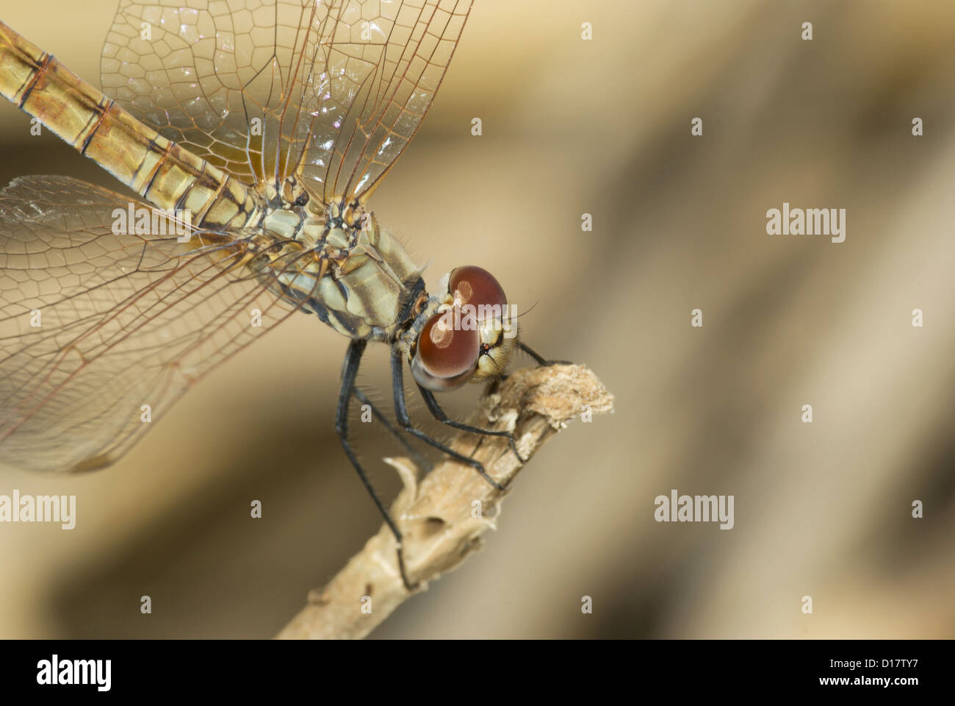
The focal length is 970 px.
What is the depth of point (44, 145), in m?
0.063
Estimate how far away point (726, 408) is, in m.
0.064
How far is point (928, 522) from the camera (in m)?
0.061
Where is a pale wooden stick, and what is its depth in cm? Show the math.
Pixel: (449, 502)
Endpoints: (315, 637), (582, 368)
Apparent size = sqrt((582 - 315)^2 + (637 - 368)^2) = 379 px
True size ≈ 1.7 cm
Distance from the camera = focal length * true size / apparent size = 970 * 1.7 / 379 = 4.4 cm
